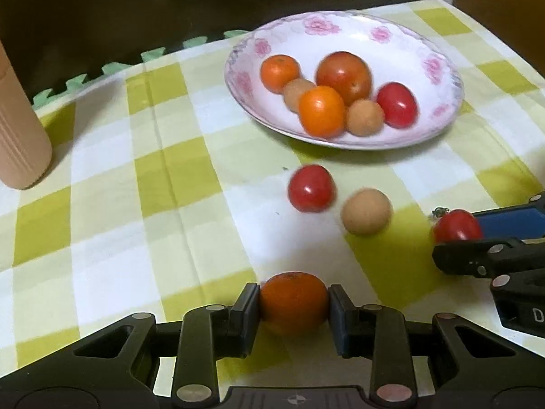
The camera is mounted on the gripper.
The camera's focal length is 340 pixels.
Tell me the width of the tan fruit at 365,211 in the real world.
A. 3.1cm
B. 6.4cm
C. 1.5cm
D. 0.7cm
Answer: A.
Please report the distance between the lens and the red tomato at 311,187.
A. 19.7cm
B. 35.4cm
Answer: A.
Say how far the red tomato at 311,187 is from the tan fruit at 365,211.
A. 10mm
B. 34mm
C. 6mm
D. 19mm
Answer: B.
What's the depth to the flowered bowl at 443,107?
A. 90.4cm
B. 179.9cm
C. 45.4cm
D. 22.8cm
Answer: D.
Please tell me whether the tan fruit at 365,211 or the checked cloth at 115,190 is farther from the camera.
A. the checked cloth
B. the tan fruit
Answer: A.
